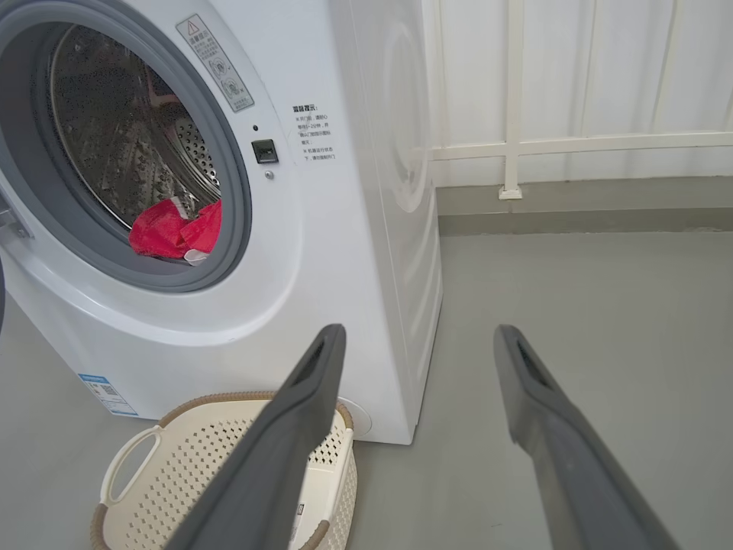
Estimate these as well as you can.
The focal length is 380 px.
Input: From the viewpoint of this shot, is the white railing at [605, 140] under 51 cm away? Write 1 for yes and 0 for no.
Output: 0
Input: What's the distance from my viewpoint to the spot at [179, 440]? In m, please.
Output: The spot at [179, 440] sits 0.576 m from the camera.
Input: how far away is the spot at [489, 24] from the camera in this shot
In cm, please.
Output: Looking through the camera, the spot at [489, 24] is about 96.9 cm away.
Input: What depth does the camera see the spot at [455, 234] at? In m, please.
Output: The spot at [455, 234] has a depth from the camera of 1.156 m.
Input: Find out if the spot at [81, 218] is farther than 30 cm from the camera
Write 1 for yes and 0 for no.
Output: 1
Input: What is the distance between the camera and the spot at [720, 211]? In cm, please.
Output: The distance between the lens and the spot at [720, 211] is 88.6 cm.
